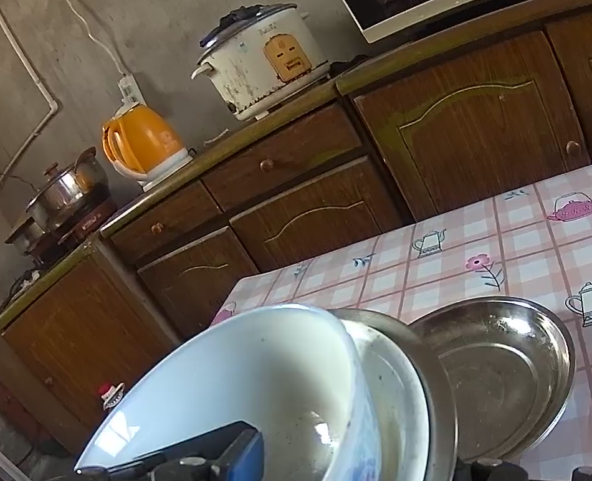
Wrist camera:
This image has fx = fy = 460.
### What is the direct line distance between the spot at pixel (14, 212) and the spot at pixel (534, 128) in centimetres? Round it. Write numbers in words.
two hundred twenty-nine centimetres

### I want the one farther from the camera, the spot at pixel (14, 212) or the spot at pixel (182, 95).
the spot at pixel (14, 212)

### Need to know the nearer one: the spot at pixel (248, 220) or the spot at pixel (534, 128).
the spot at pixel (534, 128)

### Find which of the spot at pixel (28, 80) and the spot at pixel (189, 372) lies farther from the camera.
the spot at pixel (28, 80)

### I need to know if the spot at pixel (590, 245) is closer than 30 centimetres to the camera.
no

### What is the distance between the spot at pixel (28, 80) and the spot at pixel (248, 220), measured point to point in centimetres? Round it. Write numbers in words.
one hundred thirty-five centimetres

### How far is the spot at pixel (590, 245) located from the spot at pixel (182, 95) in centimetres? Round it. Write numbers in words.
one hundred thirty-six centimetres

